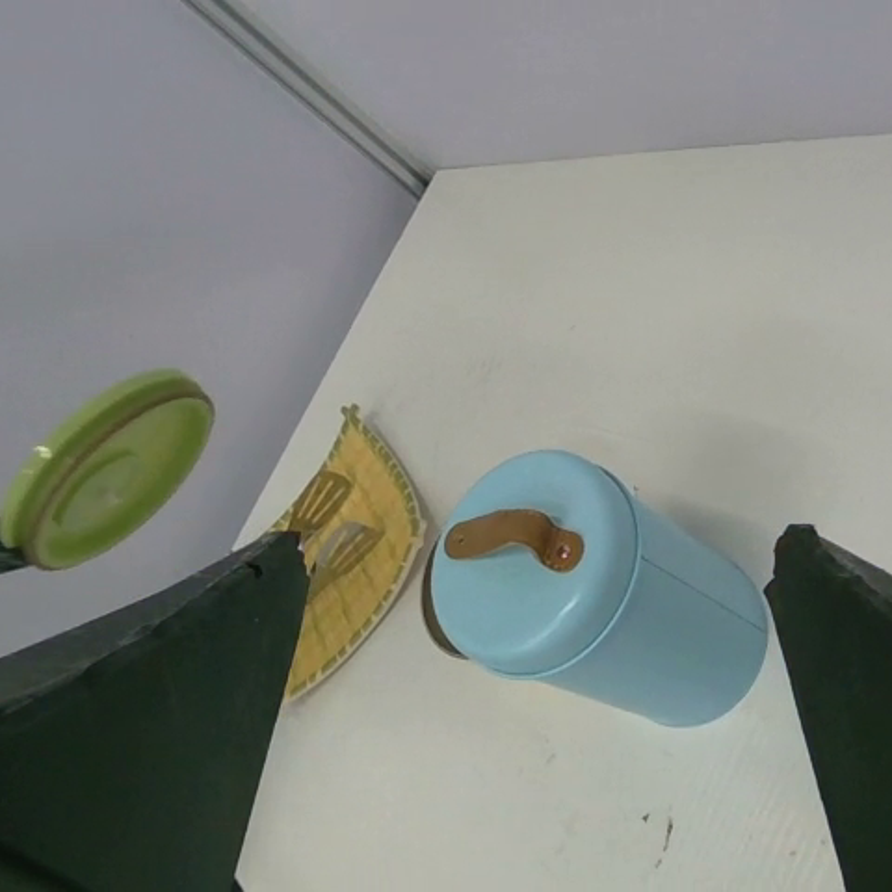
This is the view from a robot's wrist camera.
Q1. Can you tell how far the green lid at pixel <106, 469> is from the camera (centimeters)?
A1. 37.1 centimeters

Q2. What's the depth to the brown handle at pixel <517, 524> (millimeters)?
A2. 353 millimeters

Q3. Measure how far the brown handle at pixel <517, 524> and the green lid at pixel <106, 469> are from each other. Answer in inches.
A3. 7.6 inches

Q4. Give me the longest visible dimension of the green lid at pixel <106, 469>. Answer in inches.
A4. 4.1 inches

